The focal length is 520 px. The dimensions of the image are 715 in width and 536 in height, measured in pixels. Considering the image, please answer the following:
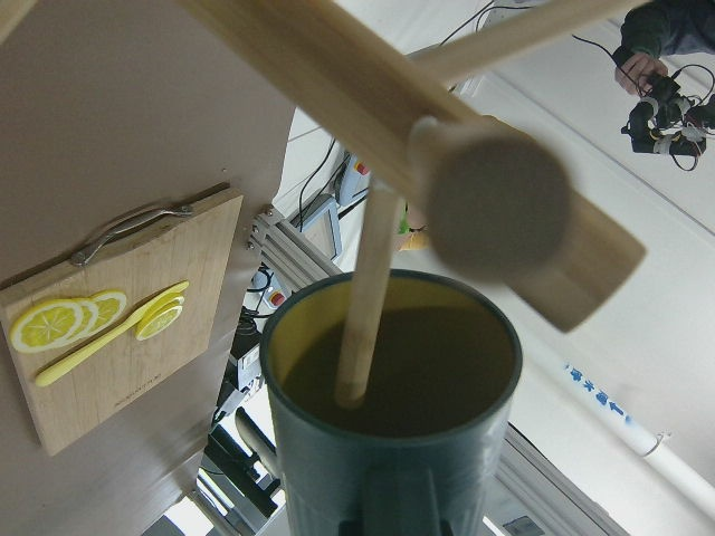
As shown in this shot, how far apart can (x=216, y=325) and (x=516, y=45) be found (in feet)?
2.284

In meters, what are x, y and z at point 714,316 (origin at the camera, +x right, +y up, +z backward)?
(1.575, -0.205, -2.279)

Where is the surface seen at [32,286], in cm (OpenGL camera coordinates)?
(-25.3, -1.3, -40.3)

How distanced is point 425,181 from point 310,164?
0.811 metres

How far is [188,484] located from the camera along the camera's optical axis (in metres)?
1.428

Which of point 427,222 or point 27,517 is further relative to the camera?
point 27,517

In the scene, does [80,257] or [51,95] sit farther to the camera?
[80,257]

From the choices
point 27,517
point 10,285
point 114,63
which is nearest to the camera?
point 114,63

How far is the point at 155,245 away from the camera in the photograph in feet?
1.583

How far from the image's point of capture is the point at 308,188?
0.950 meters

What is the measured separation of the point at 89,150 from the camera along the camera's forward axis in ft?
1.211

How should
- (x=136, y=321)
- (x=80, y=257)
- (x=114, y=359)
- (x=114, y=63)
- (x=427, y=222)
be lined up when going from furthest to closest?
(x=114, y=359)
(x=136, y=321)
(x=80, y=257)
(x=114, y=63)
(x=427, y=222)

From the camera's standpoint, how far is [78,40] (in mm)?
305

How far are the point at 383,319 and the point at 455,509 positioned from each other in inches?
2.71

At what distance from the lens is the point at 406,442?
0.389ft

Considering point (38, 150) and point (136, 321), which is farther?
point (136, 321)

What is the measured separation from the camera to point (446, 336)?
0.585 ft

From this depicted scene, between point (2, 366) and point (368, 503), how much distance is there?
471 mm

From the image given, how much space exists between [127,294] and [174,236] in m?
0.073

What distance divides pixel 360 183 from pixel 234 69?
0.638 metres

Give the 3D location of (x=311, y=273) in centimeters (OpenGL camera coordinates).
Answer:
(-5.5, -0.3, -61.0)

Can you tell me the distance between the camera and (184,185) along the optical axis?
0.484 metres

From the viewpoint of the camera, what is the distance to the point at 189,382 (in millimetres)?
864
